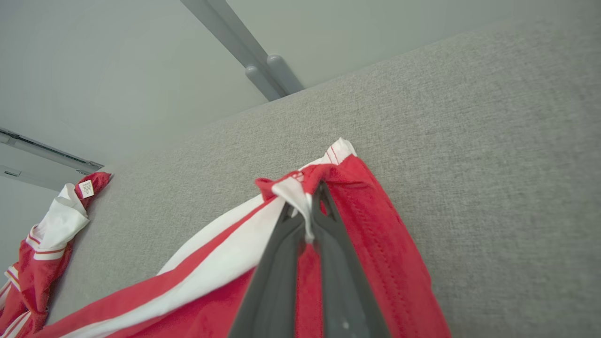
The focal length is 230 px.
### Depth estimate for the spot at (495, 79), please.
Around 16.1 centimetres.

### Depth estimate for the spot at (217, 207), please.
Around 22.5 centimetres.

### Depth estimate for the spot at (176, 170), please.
Around 29.8 centimetres.

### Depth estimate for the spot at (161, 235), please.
Around 24.4 centimetres.

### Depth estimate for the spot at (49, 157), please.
Around 91.9 centimetres.

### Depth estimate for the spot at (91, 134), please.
Around 88.4 centimetres.

